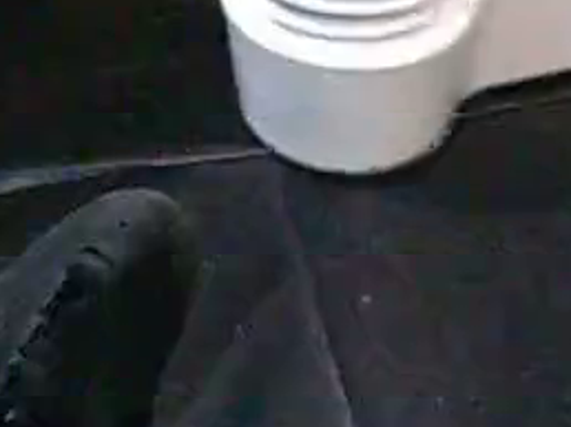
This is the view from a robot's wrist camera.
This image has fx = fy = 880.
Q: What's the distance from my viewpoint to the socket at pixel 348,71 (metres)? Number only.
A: 0.190
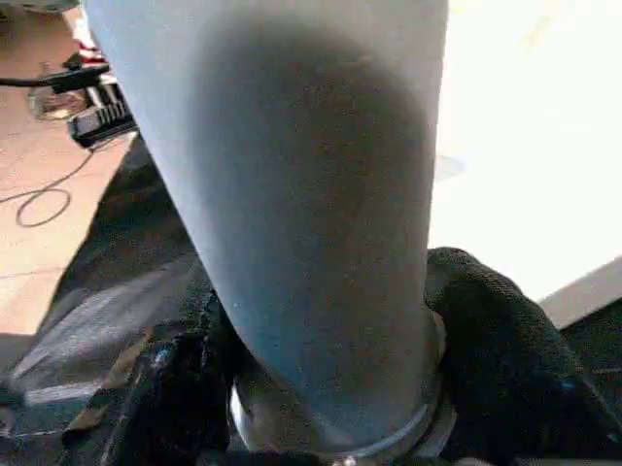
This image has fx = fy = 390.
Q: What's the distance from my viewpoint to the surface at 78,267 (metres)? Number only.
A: 0.190
